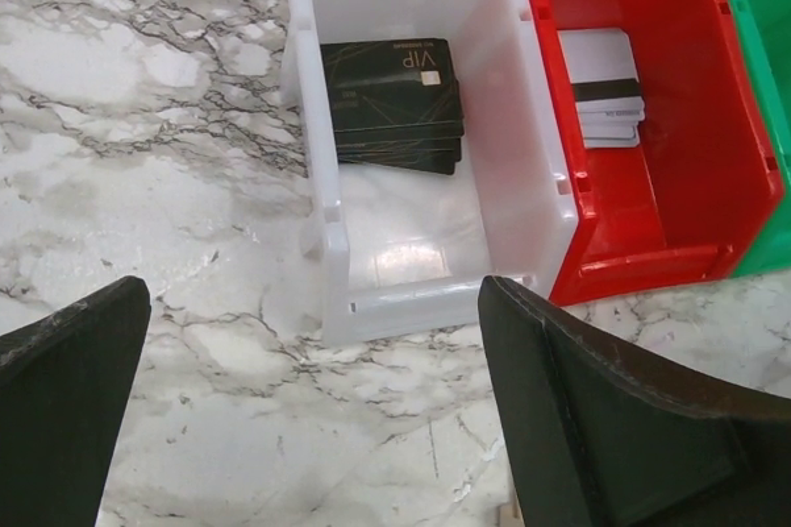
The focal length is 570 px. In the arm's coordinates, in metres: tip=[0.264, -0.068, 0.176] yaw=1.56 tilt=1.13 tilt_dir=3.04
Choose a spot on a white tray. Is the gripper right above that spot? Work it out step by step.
White tray: at (412, 237)
Spot straight below the gripper: (270, 326)
Gap right in the image: about 0.080 m
Gap up in the image: about 0.050 m
Image right, in the arm's axes = (cos(yaw), sin(yaw)) = (cos(1.56), sin(1.56)) = (0.011, 1.000)
Image up, in the arm's axes = (-sin(yaw), cos(yaw)) = (-1.000, 0.011)
Move = gap right * image right + gap up * image up = 0.080 * (0.011, 1.000) + 0.050 * (-1.000, 0.011) = (-0.049, 0.081) m
Target = tip + move = (0.264, -0.068) + (-0.049, 0.081) = (0.215, 0.013) m
Length of the move = sqrt((-0.049)^2 + 0.081^2) = 0.095 m
Lined up (within 0.02 m)? 0.095 >= 0.02, so no
